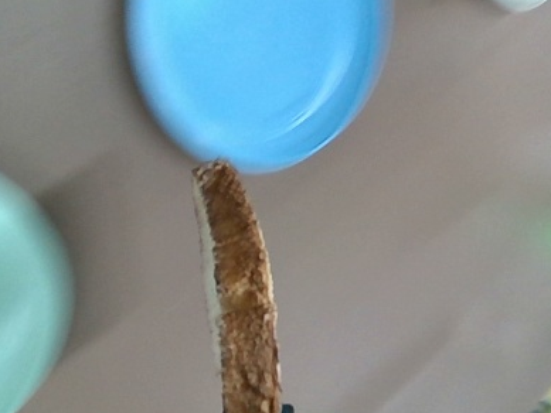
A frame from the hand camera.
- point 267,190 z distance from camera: 44.2 cm
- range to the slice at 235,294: 13.6 cm
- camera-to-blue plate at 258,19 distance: 38.8 cm
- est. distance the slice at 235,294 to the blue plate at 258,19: 29.4 cm
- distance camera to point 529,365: 83.0 cm
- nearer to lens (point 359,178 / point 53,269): Point 53,269
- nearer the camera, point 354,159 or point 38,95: Point 38,95
